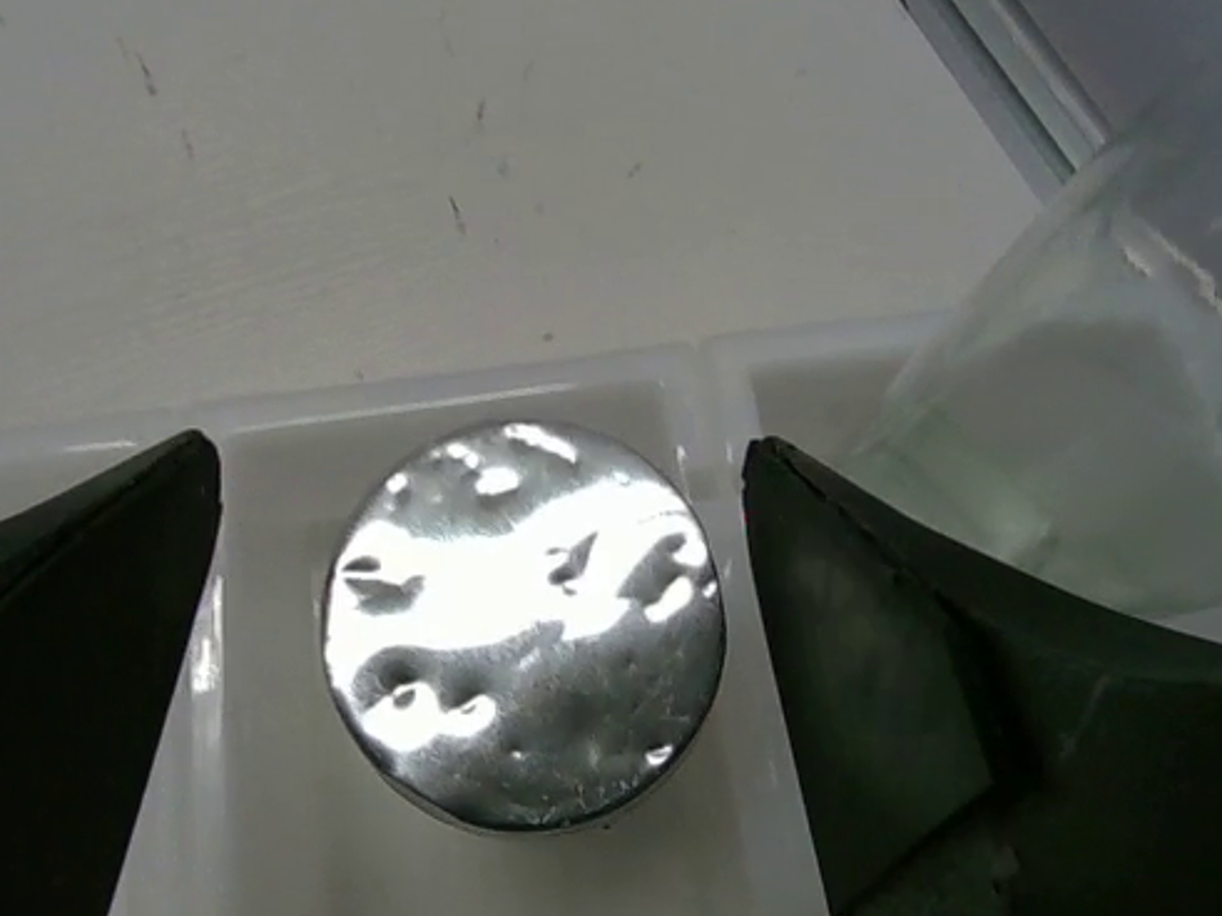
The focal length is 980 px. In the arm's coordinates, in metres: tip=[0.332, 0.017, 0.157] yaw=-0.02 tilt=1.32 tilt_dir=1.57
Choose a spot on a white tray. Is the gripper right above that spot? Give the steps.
White tray: pixel (267, 822)
Going straight down, the gripper lands at: (479, 459)
Gap right in the picture ~ -0.054 m
Gap up in the picture ~ -0.053 m
Picture right, in the arm's axes = (cos(yaw), sin(yaw)) = (cos(-0.02), sin(-0.02)) = (1.000, -0.020)
Picture up, in the arm's axes = (-sin(yaw), cos(yaw)) = (0.020, 1.000)
Move = gap right * picture right + gap up * picture up = -0.054 * (1.000, -0.020) + (-0.053) * (0.020, 1.000) = (-0.055, -0.052) m
New position = tip + move = (0.332, 0.017) + (-0.055, -0.052) = (0.277, -0.035) m
Distance to move = sqrt((-0.055)**2 + (-0.052)**2) = 0.076 m
Lined up (within 0.02 m)? 0.076 >= 0.02, so no
